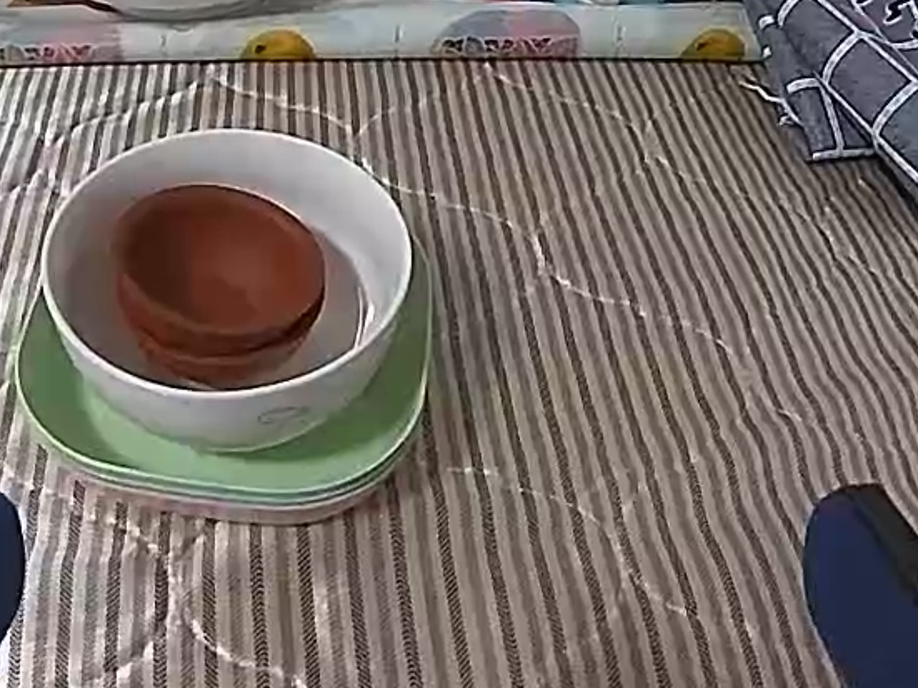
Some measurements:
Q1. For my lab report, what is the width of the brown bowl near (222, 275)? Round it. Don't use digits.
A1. Three inches

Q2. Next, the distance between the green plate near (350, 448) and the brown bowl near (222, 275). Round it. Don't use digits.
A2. Three inches

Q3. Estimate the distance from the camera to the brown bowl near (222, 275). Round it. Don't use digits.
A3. Fourteen inches

